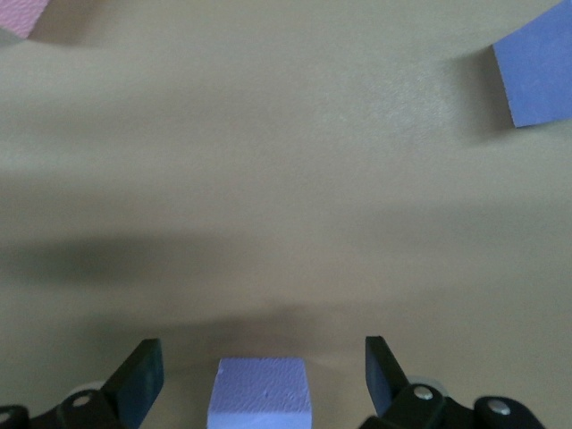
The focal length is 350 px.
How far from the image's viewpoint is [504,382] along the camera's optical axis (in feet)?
0.843

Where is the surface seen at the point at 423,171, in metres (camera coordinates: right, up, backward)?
(0.092, 0.030, -0.235)

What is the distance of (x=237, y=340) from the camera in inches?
9.65

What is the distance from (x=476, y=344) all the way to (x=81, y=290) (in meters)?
0.284

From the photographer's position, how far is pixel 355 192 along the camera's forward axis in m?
0.235

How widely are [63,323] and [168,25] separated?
0.696ft

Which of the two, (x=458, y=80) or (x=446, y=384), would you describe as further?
(x=446, y=384)

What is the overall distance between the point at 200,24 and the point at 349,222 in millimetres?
161

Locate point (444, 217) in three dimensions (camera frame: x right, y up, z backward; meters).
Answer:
(0.109, -0.001, -0.239)

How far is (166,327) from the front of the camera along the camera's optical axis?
24.1 cm

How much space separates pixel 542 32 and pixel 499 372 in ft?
0.748

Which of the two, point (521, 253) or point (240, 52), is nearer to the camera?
point (240, 52)

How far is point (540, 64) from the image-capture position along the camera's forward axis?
19.5 centimetres

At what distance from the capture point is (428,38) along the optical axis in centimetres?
22.4

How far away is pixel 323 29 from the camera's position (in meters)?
0.221

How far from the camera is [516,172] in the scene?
0.236 metres

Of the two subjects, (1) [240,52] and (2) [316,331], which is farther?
(2) [316,331]
